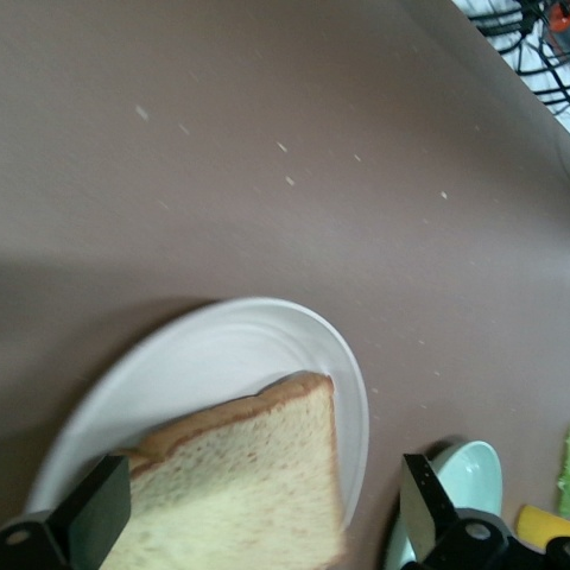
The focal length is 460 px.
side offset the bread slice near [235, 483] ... 2cm to the left
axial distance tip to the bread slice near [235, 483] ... 6cm
